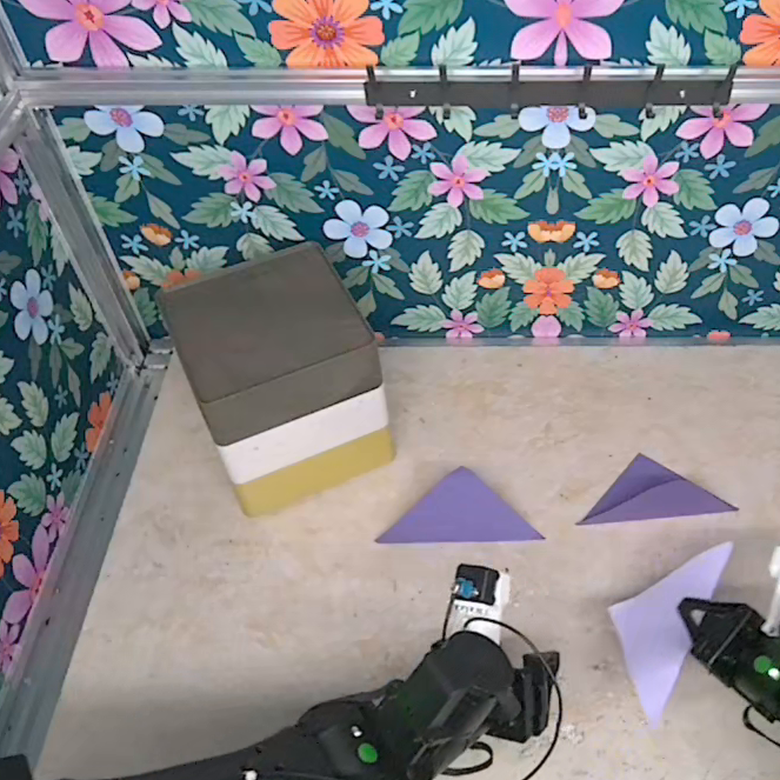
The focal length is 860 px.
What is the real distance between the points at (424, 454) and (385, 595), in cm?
20.4
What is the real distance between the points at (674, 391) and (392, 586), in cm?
47.1
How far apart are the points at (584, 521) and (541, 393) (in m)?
0.211
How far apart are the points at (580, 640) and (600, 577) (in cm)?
8.1
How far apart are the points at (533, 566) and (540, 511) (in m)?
0.081
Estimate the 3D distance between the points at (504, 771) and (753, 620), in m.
0.303
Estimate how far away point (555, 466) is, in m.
1.102
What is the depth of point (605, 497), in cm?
106.6
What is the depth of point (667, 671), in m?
0.807
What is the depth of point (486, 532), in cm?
103.2
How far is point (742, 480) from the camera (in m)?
1.084
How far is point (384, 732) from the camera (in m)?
0.640
